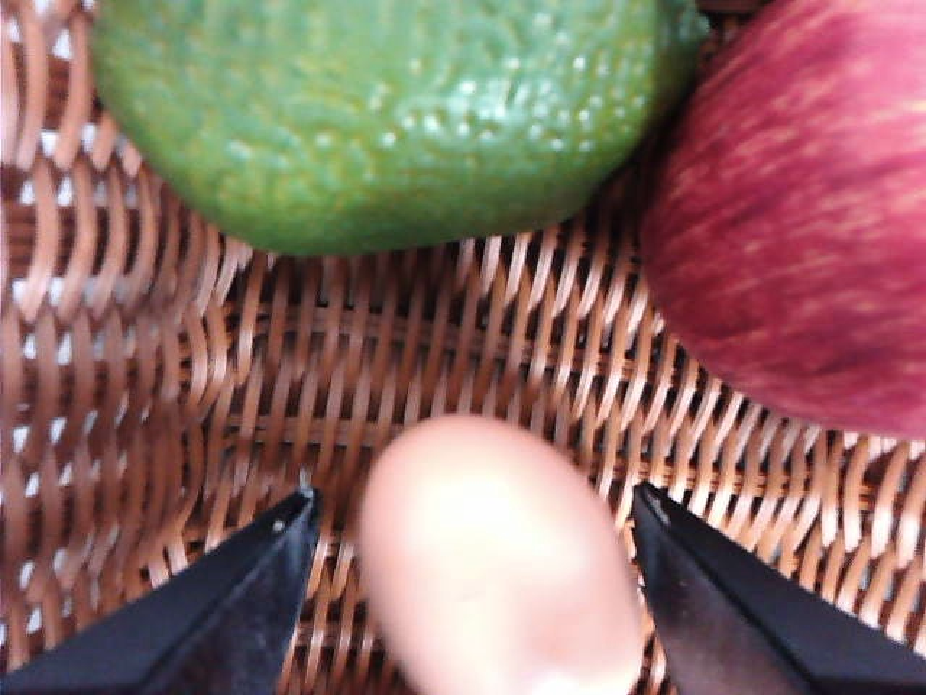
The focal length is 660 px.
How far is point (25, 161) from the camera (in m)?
0.085
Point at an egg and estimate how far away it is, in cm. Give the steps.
Pixel: (499, 558)
Opposite edges: (359, 555), (625, 555)
Span in the image = 625 − 359 = 266 px
Actual span ≈ 4.3 cm
Depth = focal length × actual span / span in the image = 660 × 4.3 / 266 = 10.7 cm
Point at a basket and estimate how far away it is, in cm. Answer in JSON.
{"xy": [174, 420], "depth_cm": 11.9}
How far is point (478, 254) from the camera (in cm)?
13.1
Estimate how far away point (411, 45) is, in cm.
7.3
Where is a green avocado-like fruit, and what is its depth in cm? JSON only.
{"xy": [384, 116], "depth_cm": 7.6}
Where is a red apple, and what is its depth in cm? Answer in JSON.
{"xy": [797, 219], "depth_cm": 7.4}
